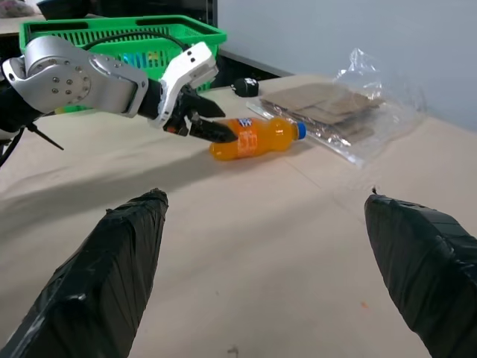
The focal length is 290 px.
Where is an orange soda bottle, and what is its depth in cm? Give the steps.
Position in the image: (258, 136)
Opposite edges: (255, 119), (259, 155)
Size in pixels = √((259 - 255)² + (155 - 119)²) = 36 px
Physical size ≈ 5.5 cm
Distance from the camera = focal length × physical size / size in pixels = 290 × 5.5 / 36 = 44.3 cm
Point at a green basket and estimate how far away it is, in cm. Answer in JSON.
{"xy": [146, 52], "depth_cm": 60.2}
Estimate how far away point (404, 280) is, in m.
0.076
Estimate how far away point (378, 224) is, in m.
0.091
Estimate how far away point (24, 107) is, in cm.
29.7
